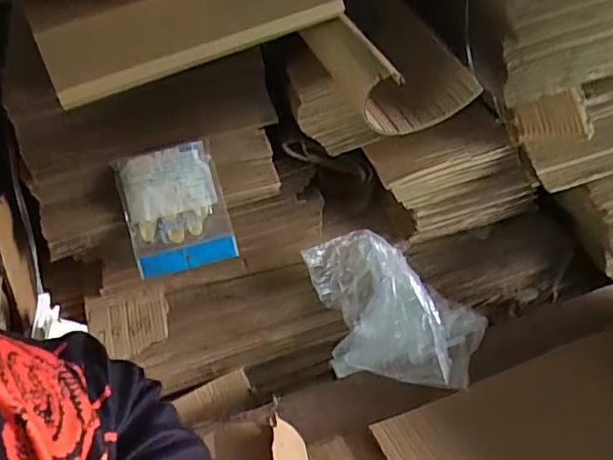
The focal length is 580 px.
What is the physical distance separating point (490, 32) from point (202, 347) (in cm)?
59.7

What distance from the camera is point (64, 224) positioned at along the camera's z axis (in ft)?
2.66

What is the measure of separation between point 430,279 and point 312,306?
0.662 feet

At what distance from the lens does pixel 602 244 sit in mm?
929

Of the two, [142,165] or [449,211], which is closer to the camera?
[142,165]

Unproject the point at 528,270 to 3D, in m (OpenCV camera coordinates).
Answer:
(0.375, 0.069, 1.000)

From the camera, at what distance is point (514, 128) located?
791 millimetres

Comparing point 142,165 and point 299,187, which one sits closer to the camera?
point 142,165

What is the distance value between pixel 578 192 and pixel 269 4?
0.56 m

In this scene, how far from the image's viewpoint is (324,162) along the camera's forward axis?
0.89m

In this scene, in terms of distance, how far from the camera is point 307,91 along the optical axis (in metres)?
0.80

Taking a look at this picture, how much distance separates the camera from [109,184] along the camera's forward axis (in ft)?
2.60

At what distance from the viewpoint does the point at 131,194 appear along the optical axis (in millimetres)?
802

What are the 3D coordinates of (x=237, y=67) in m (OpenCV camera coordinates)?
(-0.081, -0.191, 0.679)

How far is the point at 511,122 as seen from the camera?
80.8cm

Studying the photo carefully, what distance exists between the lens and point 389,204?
2.830 ft

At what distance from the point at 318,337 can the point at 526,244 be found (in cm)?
38.9

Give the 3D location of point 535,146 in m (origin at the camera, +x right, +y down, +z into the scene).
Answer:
(0.321, -0.117, 0.834)

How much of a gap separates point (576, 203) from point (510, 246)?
132mm

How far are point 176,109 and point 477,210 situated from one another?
1.598ft
